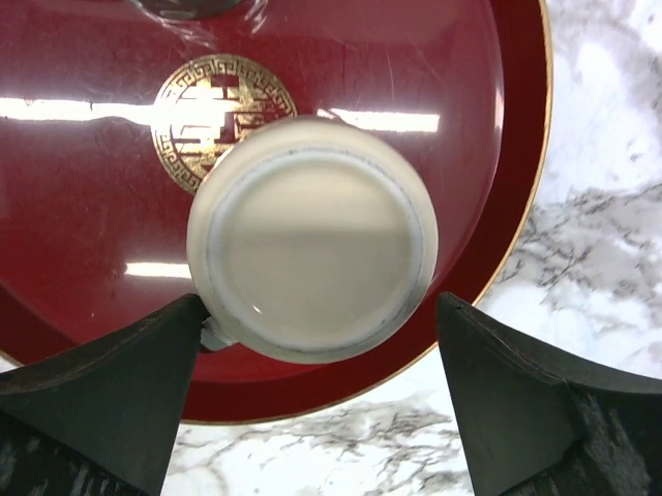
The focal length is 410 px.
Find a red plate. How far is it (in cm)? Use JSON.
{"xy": [447, 78], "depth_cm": 19.9}
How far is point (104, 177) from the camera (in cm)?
19.5
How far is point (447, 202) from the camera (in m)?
0.217
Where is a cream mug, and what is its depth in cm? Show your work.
Position in the image: (313, 237)
Edges: (188, 220), (434, 261)
Size in pixels = √((434 − 188)² + (261 − 220)²) = 249 px
Physical size ≈ 7.9 cm
Depth = focal length × physical size ÷ size in pixels = 410 × 7.9 ÷ 249 = 13.0 cm
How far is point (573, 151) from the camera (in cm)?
22.1
